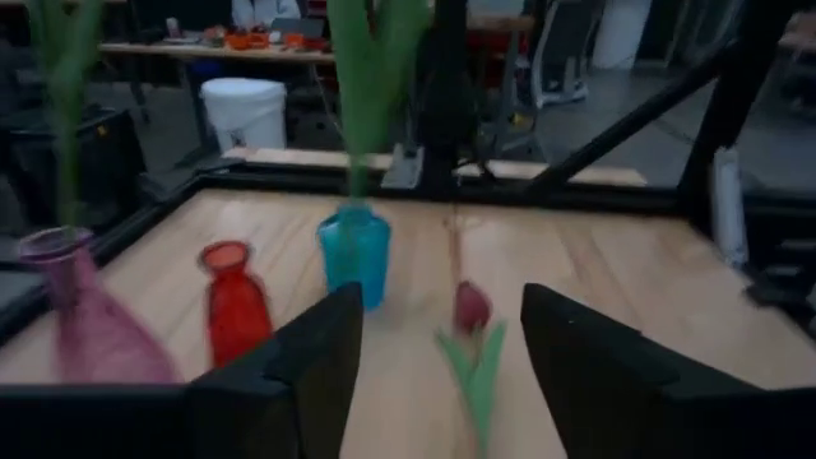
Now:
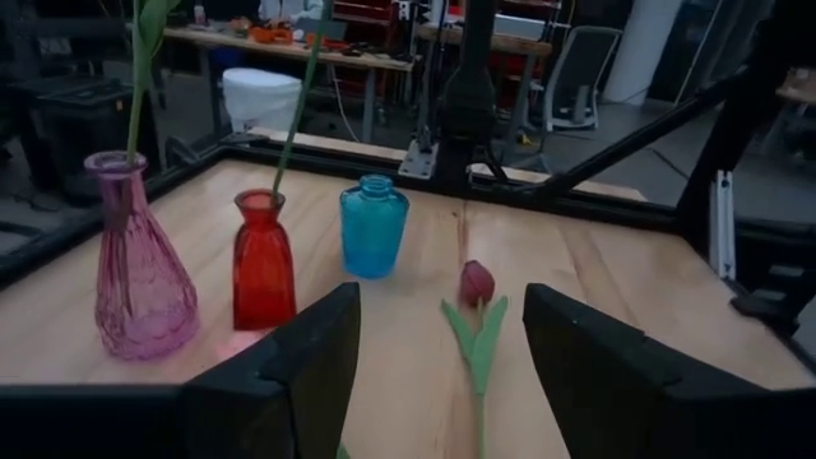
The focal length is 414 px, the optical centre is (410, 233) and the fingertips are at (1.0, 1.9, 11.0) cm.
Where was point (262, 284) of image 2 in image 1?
[237, 338]
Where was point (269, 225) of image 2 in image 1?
[239, 278]
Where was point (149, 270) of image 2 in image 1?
[110, 345]
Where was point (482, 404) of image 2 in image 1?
[486, 448]
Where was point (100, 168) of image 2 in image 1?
[31, 255]
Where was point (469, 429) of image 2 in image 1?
out of view
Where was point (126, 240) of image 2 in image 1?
[78, 318]
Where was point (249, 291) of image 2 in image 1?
[225, 346]
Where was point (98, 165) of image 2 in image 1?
[32, 248]
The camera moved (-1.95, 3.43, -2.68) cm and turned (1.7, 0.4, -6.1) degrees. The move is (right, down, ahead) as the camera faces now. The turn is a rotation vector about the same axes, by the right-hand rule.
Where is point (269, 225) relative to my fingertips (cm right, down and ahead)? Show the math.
Same point in image 1: (239, 278)
Lens distortion: small
Without the rotation = (239, 278) rotated by (-1.7, -0.4, 6.1) degrees = (231, 272)
Parallax in y = 272 - 225 = 47 px
Pixels from centre = 272 - 233 = 39 px
Depth = (focal length * move down - pixels from centre * move ahead) / parallax = (414 * 3.43 - 39 * (-2.68)) / 47 = (1420.02 - (-104.52)) / 47 = 1524.54 / 47 = 32.4 cm
Right of the camera = (x - centre x) * depth / focal length = (269 - 410) * 32.4 / 414 = -11.0 cm
Down from the camera = (y - centre y) * depth / focal length = (225 - 233) * 32.4 / 414 = -0.6 cm
From the fingertips = (right, down, depth) - fingertips = (-11.0, -0.6, 32.4) - (1.0, 1.9, 11.0) = (-12.0, -2.5, 21.4) cm
Between the fingers? no
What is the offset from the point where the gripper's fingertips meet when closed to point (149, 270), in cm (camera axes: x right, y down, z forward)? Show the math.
Same point in image 1: (110, 345)
Lens distortion: small
Without the rotation = (110, 345) rotated by (-1.7, -0.4, 6.1) degrees = (92, 326)
Parallax in x = 92 - 149 = -57 px
Pixels from centre = 92 - 410 = -318 px
Depth = (focal length * move right - pixels from centre * move ahead) / parallax = (414 * (-1.95) - (-318) * (-2.68)) / (-57) = (-807.3 - 852.24) / (-57) = -1659.54 / (-57) = 29.1 cm
Right of the camera ~ -18.5 cm
Down from the camera ~ 2.7 cm
From the fingertips = (right, down, depth) - fingertips = (-18.5, 2.7, 29.1) - (1.0, 1.9, 11.0) = (-19.5, 0.8, 18.1) cm
Between the fingers? no
